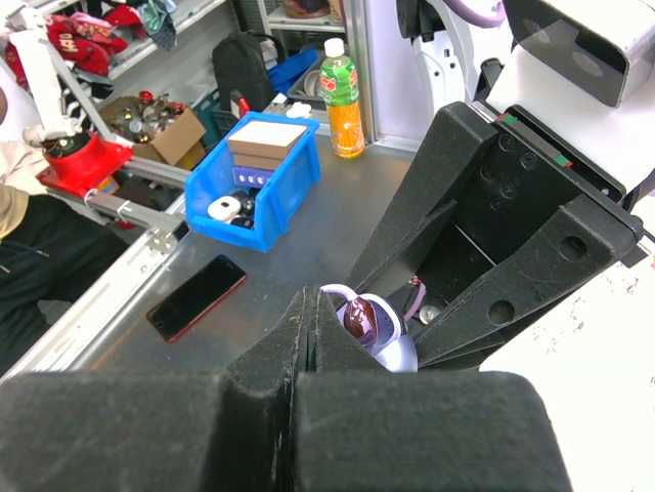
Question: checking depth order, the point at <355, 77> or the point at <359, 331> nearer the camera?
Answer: the point at <359, 331>

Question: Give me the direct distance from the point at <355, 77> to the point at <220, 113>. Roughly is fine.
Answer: 162 centimeters

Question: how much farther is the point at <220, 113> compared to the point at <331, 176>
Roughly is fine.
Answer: 135 centimeters

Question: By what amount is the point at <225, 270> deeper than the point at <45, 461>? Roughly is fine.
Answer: 63 centimeters

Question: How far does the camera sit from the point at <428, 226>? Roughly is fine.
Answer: 16 centimeters

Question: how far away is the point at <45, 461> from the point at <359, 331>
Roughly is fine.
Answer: 13 centimeters

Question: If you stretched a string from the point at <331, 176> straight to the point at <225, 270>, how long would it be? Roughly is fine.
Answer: 27 centimeters

